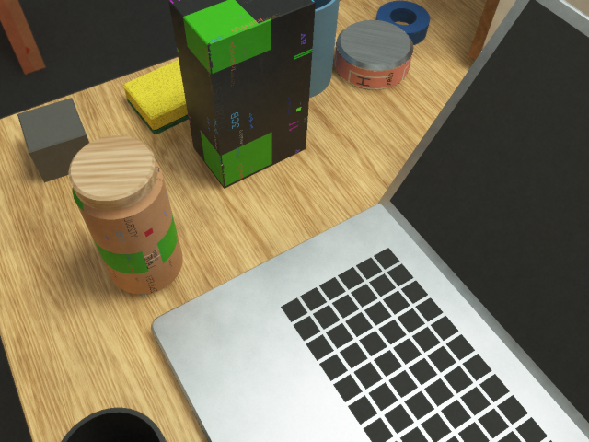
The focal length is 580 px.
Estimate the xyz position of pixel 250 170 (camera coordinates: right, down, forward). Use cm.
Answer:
(-4.3, -4.9, 56.1)

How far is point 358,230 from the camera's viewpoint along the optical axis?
520 mm

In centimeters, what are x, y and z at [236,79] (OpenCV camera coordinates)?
(-4.7, -11.3, 46.0)

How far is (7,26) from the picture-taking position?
1698mm

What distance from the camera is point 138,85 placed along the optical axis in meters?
0.60

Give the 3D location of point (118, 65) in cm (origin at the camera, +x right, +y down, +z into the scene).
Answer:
(-58.3, -51.2, 188.1)

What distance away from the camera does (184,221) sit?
0.54 metres

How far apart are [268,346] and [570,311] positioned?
0.22m

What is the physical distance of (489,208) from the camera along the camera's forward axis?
0.46 metres

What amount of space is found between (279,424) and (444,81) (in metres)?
0.42

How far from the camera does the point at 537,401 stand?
0.44 m

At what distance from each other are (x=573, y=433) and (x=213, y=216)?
13.35 inches

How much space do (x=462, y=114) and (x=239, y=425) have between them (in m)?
0.29

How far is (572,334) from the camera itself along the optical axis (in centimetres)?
42.1

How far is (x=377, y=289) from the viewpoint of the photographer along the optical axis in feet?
1.59

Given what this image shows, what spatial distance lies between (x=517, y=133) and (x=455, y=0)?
38.0 centimetres

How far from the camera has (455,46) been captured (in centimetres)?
68.9
